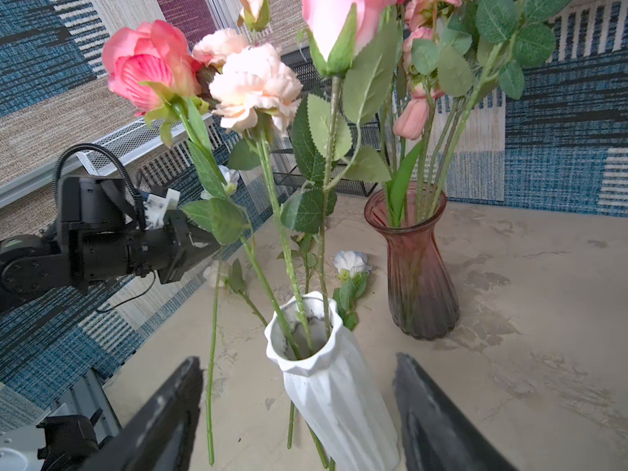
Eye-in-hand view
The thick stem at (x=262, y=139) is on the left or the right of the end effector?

left

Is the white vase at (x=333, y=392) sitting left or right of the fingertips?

right

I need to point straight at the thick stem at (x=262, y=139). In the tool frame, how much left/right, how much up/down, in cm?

2.8 cm left; 2.8 cm up

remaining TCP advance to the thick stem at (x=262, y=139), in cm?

about 18.4 cm

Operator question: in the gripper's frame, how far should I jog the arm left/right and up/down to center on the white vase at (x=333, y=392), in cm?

3.1 cm right; 14.4 cm down

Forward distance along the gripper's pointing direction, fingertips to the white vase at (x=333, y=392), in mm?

about 88 mm

